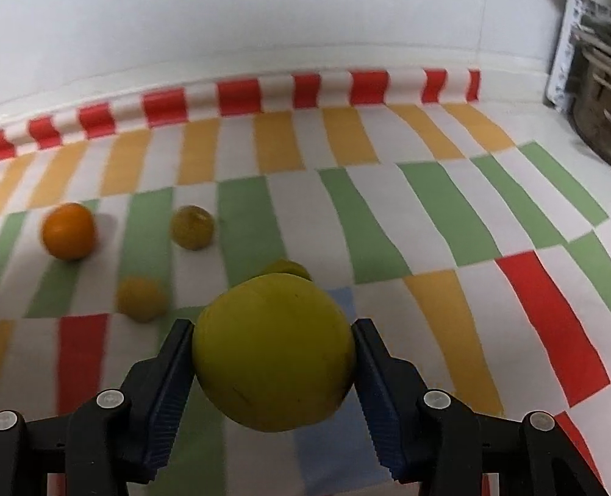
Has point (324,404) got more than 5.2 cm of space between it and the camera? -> yep
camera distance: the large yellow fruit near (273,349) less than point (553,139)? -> yep
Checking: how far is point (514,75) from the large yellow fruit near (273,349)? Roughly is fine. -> 47 cm
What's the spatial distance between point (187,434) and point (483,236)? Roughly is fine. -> 22 cm
